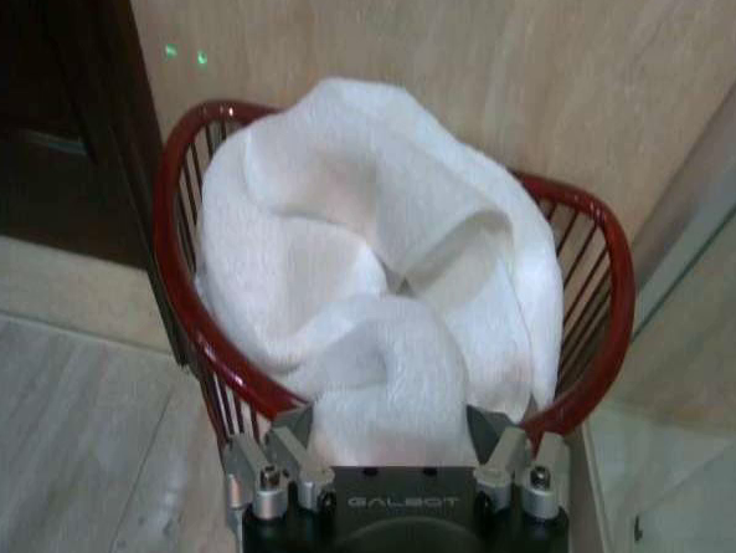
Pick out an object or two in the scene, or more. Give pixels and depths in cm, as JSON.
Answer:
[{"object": "hamper", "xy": [173, 251], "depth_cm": 30.2}]

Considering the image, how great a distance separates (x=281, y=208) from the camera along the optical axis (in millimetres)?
337

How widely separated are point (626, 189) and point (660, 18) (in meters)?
0.120

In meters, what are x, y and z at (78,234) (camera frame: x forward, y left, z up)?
(0.702, 0.505, 0.055)

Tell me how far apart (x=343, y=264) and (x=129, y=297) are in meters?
0.568

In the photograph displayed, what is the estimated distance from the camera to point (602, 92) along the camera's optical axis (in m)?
0.339

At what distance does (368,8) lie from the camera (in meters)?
0.328

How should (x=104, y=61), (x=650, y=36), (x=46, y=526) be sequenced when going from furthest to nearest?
(x=46, y=526), (x=104, y=61), (x=650, y=36)

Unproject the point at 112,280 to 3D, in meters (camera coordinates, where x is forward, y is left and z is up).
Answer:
(0.734, 0.467, -0.005)

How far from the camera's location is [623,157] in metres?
0.367

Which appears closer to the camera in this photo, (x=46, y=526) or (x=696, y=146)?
(x=696, y=146)

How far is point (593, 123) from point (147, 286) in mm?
720

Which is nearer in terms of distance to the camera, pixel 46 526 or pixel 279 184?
pixel 279 184

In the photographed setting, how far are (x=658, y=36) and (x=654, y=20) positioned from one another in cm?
1.1

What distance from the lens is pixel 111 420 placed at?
2.049ft

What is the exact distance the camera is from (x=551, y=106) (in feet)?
1.151

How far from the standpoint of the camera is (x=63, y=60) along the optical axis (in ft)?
1.690

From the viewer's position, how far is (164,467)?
60.2 centimetres
